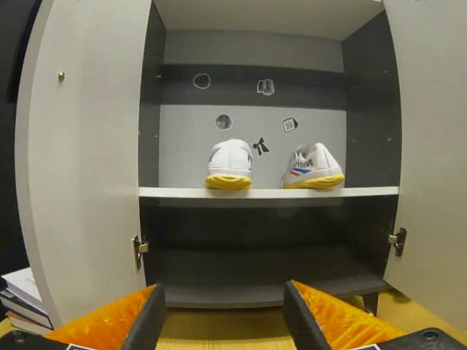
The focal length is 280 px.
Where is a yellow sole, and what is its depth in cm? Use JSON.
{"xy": [218, 181], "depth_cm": 38.2}
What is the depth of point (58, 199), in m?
0.196
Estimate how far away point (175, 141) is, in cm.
66.9
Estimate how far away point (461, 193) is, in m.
0.272
